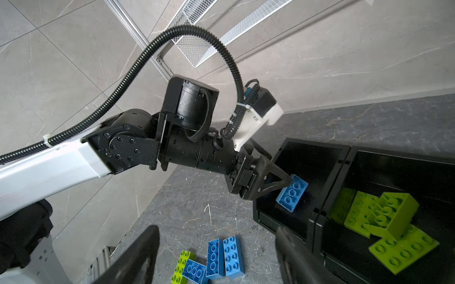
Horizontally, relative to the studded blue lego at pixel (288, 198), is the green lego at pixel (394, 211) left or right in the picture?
right
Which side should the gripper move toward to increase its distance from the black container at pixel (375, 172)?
left
